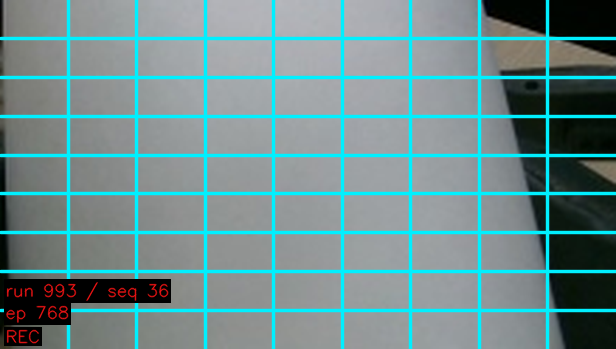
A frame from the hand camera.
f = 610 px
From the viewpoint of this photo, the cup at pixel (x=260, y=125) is 2.4 inches away.
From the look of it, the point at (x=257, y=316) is 2.3 inches from the camera.
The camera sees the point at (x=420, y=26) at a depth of 2.8 inches.
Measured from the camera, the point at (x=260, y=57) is 2.4 inches away.
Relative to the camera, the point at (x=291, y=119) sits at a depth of 2.4 inches.
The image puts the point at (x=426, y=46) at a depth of 2.8 inches.
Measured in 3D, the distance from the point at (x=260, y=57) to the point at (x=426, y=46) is 0.8 inches.
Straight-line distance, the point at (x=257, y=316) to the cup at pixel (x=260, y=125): 0.7 inches.
